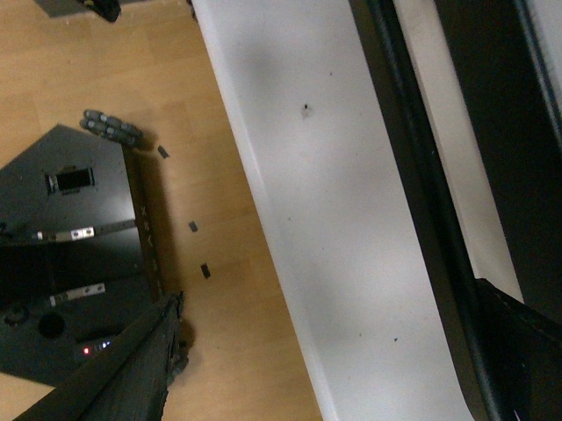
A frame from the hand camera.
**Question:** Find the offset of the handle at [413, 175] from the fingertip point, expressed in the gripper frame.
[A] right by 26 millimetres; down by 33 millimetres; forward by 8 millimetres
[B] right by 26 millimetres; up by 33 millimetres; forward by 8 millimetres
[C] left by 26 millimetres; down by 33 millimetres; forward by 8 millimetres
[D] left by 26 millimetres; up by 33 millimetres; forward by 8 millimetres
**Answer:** B

